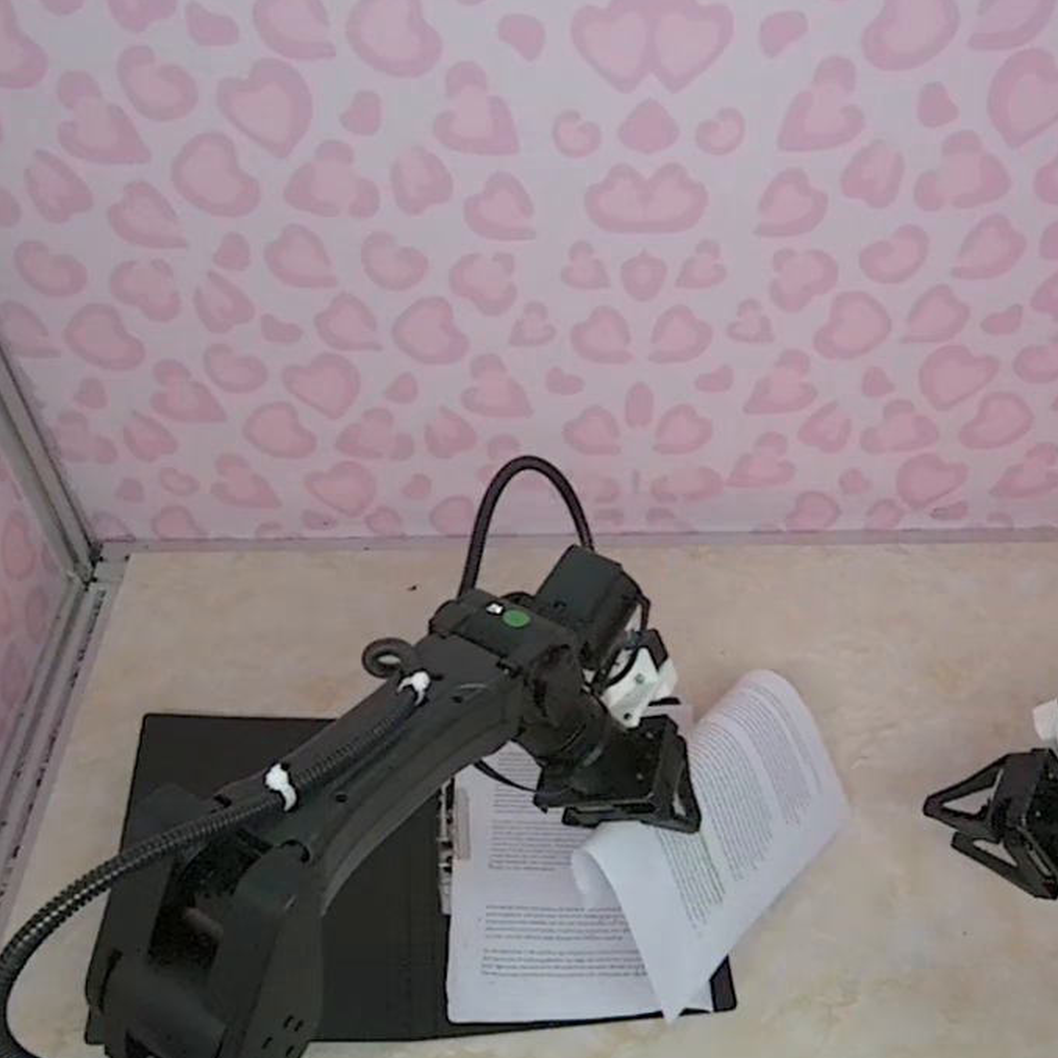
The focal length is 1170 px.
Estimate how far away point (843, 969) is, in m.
0.93
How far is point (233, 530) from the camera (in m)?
1.24
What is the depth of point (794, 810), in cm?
95.4
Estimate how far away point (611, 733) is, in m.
0.77
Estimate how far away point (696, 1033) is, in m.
0.90
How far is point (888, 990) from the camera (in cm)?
92.3
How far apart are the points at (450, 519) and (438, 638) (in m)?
0.61
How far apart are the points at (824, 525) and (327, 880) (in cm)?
87.2
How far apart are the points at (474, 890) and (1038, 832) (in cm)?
44.6
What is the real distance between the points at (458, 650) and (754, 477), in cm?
64.1
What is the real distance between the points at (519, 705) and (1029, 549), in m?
0.79
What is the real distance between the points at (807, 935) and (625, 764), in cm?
27.4
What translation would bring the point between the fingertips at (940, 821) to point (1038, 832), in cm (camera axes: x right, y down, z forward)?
3.5, -0.8, -10.0
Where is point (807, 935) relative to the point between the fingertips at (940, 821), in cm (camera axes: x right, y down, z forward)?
-8.7, 10.3, 6.6
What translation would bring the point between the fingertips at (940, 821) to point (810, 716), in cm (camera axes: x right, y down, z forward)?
-7.5, -7.2, 11.5
